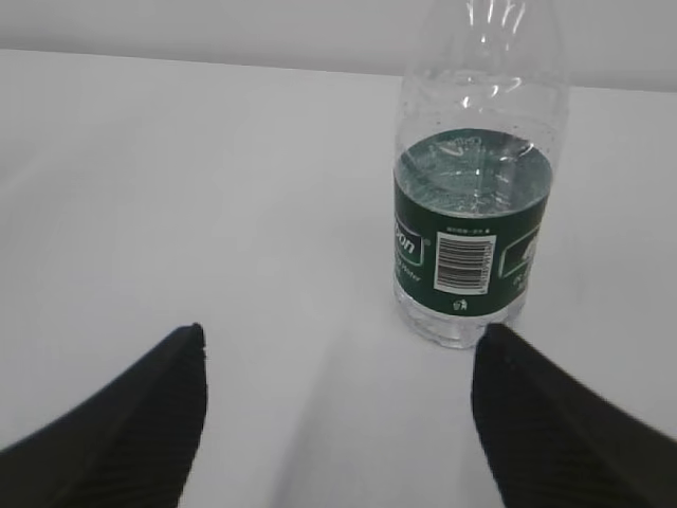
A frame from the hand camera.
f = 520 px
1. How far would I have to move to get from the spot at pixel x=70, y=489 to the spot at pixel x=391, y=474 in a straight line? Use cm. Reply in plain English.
Close to 15 cm.
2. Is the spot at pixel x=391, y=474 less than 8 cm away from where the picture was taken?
nope
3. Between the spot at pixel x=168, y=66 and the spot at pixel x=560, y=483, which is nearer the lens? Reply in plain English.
Looks like the spot at pixel x=560, y=483.
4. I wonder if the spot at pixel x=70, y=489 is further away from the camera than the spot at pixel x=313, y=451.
nope
